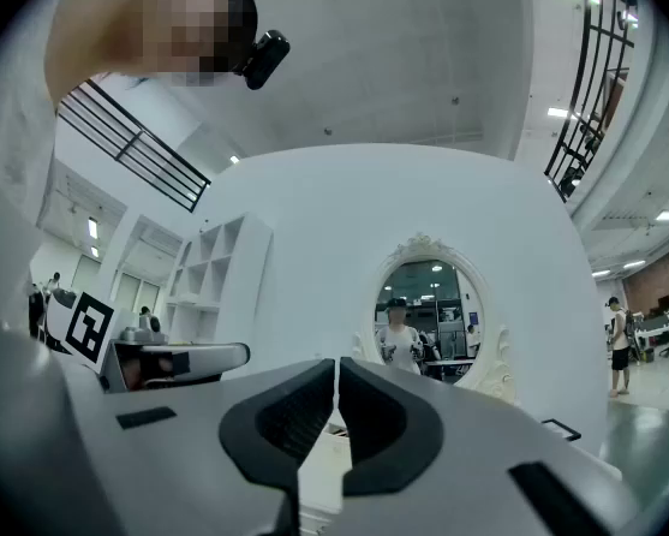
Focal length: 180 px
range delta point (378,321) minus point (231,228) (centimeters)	-47
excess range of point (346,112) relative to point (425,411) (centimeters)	344
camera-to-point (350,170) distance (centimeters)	126
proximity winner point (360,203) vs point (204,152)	point (360,203)
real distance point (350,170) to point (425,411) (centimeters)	144
